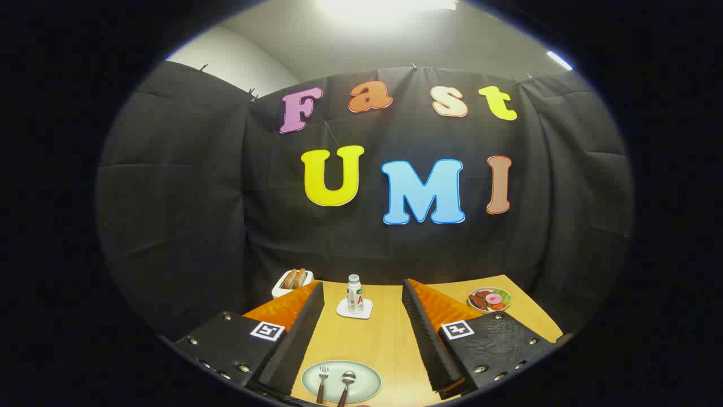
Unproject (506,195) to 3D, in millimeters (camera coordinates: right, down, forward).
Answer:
(640, -60, 650)

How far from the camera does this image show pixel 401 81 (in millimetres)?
641

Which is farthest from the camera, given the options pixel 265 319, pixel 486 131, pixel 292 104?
pixel 292 104

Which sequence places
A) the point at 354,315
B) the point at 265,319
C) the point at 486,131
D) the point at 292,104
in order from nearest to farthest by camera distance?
the point at 265,319, the point at 354,315, the point at 486,131, the point at 292,104

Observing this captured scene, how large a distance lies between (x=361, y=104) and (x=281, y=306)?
33.13 inches

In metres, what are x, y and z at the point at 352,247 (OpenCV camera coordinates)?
(-0.061, 0.203, 0.776)

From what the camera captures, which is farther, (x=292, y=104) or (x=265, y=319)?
(x=292, y=104)

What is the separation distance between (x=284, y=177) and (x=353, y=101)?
513 millimetres

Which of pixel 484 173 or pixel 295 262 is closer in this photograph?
pixel 484 173

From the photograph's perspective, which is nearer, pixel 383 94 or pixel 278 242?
pixel 383 94

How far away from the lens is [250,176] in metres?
0.80

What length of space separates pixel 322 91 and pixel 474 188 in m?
0.87

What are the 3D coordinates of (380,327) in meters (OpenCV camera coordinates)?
(0.047, 0.484, 0.497)

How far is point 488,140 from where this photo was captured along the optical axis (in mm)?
629

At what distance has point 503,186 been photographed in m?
0.65

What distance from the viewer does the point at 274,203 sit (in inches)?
31.64

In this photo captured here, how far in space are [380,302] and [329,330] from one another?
0.27m

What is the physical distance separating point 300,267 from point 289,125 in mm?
813

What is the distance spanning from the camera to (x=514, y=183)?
0.64 meters

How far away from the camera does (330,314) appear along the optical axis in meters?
0.57

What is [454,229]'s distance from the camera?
2.314ft

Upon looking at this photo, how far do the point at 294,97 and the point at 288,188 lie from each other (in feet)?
1.83

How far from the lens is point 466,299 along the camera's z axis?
1.928ft
